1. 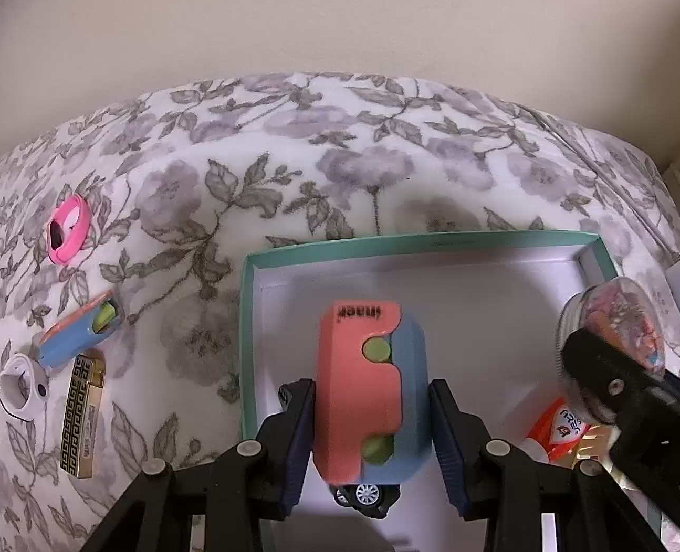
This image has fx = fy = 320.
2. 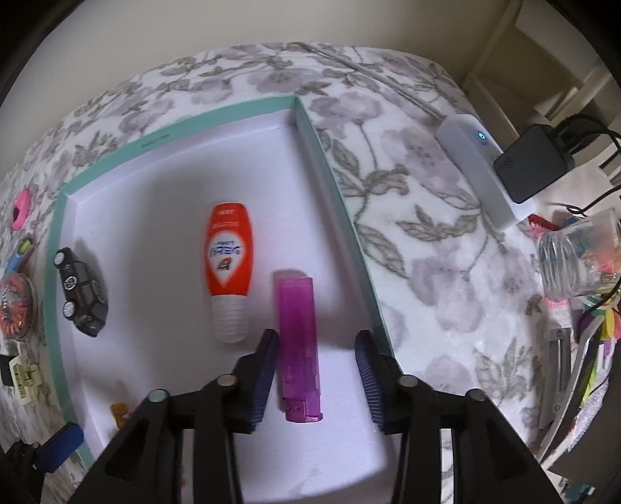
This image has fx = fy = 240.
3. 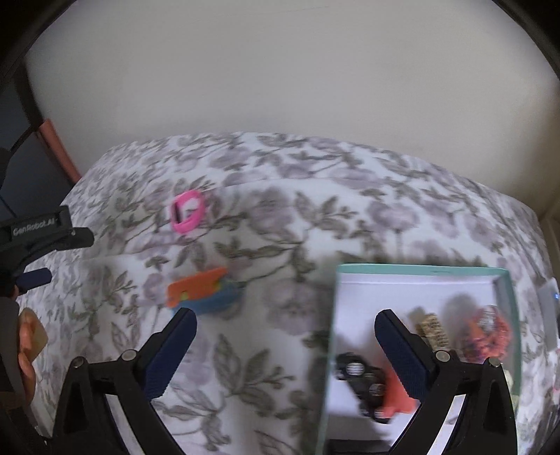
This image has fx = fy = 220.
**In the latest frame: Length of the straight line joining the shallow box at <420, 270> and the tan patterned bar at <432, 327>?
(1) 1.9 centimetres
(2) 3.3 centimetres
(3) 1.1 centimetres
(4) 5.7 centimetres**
(4) 5.7 centimetres

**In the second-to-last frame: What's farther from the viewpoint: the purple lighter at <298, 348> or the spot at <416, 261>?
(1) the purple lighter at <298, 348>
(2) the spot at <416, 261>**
(2) the spot at <416, 261>

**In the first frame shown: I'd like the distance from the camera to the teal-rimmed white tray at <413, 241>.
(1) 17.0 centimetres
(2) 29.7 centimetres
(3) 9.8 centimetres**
(1) 17.0 centimetres

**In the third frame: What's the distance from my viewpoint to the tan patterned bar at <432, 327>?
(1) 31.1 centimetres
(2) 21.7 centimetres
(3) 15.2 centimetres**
(3) 15.2 centimetres

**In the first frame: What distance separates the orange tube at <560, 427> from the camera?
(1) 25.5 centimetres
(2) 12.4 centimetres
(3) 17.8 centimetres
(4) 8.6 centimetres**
(2) 12.4 centimetres

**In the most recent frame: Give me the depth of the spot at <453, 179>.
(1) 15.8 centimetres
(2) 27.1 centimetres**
(2) 27.1 centimetres

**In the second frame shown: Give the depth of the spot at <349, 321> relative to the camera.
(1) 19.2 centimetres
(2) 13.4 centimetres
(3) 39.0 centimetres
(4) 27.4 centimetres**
(2) 13.4 centimetres

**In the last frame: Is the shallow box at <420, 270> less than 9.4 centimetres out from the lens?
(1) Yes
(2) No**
(2) No

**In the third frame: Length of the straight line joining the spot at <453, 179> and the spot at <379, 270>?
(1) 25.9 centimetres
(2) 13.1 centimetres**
(1) 25.9 centimetres

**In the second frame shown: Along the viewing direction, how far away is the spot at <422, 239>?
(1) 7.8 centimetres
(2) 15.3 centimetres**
(2) 15.3 centimetres

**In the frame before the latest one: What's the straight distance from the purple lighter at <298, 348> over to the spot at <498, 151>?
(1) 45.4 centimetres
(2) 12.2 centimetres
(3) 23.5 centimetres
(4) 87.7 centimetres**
(3) 23.5 centimetres

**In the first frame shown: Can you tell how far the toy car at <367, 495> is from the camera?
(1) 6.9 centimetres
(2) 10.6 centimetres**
(2) 10.6 centimetres

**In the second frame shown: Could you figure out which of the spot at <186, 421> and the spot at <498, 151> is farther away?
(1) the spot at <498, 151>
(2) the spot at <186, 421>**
(1) the spot at <498, 151>

